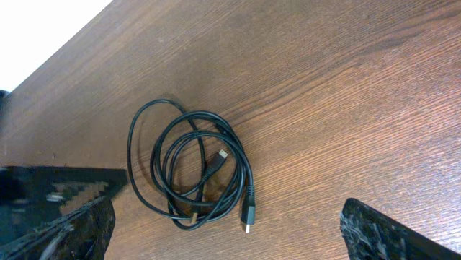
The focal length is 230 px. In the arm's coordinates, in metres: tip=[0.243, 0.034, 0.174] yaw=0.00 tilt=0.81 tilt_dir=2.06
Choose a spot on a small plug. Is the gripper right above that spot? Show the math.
Small plug: pixel (248, 208)
Spot straight below the gripper: (303, 201)
Error right in the picture ≈ -0.059 m
Error up in the picture ≈ -0.009 m
Picture right, in the arm's axes = (cos(yaw), sin(yaw)) = (cos(0.00), sin(0.00)) = (1.000, 0.000)
Picture up, in the arm's axes = (-sin(yaw), cos(yaw)) = (0.000, 1.000)
Move = error right · picture right + error up · picture up = -0.059 · (1.000, 0.000) + (-0.009) · (0.000, 1.000) = (-0.059, -0.009) m
Target = tip + move = (0.243, 0.034) + (-0.059, -0.009) = (0.184, 0.025) m
Length of the move = √((-0.059)² + (-0.009)²) = 0.060 m
Lined up (within 0.02 m)? 0.060 ≥ 0.02, so no
